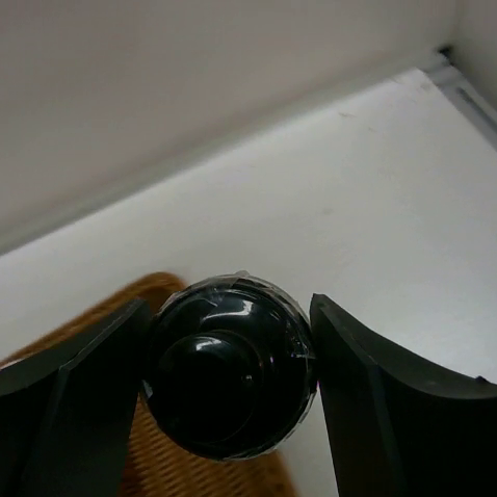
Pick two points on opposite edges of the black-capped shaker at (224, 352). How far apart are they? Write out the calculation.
True size ~ 5.2 cm
Endpoints: (213, 276), (241, 458)
Size in the image = sqrt((241 - 213)**2 + (458 - 276)**2) = 184 px
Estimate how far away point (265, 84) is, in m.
0.493
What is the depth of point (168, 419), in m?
0.108
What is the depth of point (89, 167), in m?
0.517
